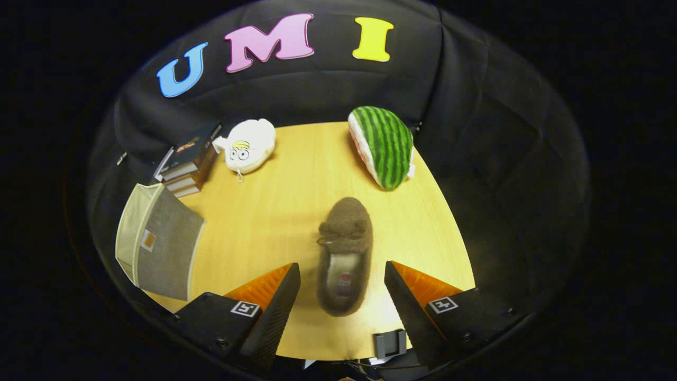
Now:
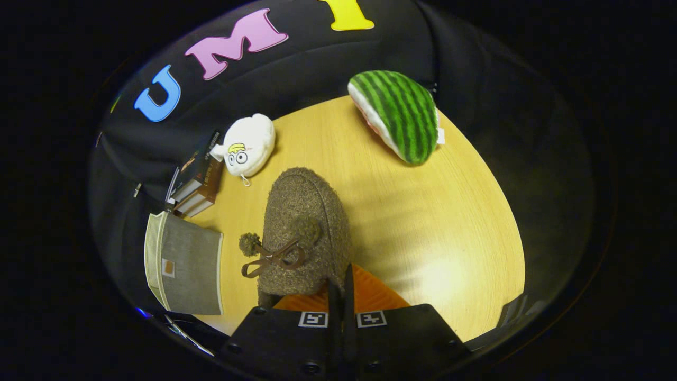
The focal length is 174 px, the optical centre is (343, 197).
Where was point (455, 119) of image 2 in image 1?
[429, 157]
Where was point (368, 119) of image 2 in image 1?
[359, 148]
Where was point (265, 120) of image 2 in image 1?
[270, 126]
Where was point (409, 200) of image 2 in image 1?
[378, 215]
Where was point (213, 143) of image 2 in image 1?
[215, 134]
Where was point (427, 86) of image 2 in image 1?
[411, 125]
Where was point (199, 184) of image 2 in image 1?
[194, 168]
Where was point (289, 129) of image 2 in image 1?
[287, 140]
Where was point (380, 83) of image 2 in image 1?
[376, 121]
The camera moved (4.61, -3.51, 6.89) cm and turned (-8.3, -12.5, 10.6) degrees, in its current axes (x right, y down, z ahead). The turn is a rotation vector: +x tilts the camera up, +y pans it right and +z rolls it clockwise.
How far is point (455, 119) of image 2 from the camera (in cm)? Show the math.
Match in image 1: (429, 157)
Lens distortion: too large to triangulate
Depth by eye: about 63.4 cm
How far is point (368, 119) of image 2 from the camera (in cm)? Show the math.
Match in image 1: (359, 148)
Lens distortion: too large to triangulate
Depth by eye: about 28.6 cm
